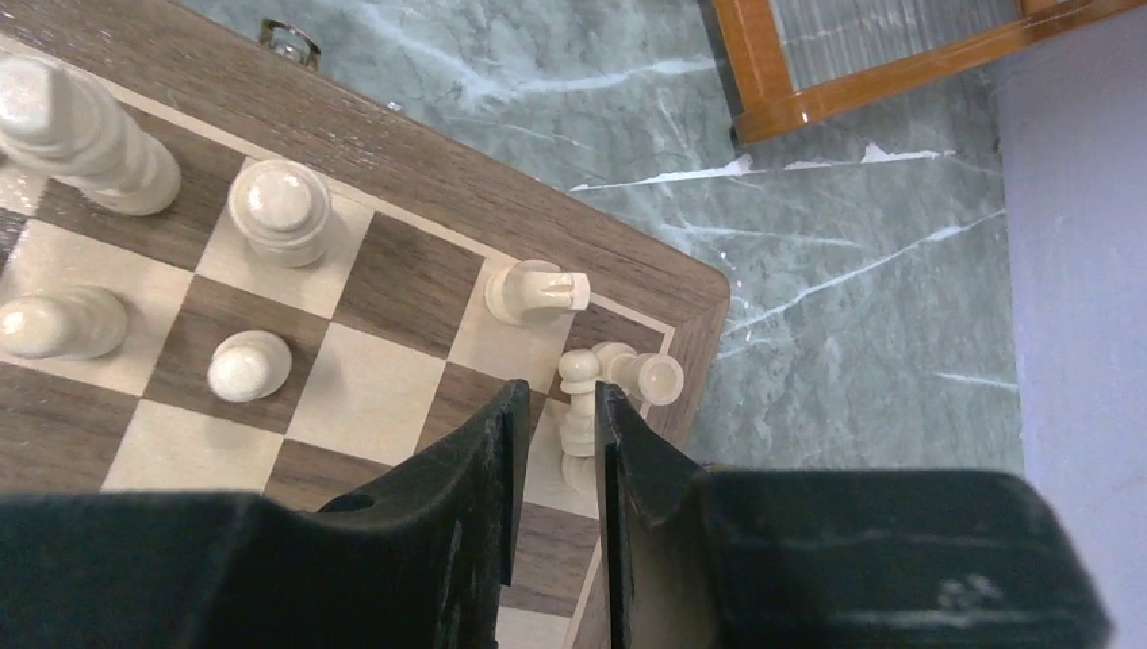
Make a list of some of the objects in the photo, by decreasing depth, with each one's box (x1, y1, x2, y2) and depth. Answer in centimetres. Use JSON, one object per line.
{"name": "wooden frame", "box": [713, 0, 1147, 143], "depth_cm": 19.3}
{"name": "wooden chessboard", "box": [0, 0, 729, 649], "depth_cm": 15.1}
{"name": "white chess rook", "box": [592, 342, 684, 406], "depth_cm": 14.8}
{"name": "white chess rook", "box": [0, 55, 181, 215], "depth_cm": 8.1}

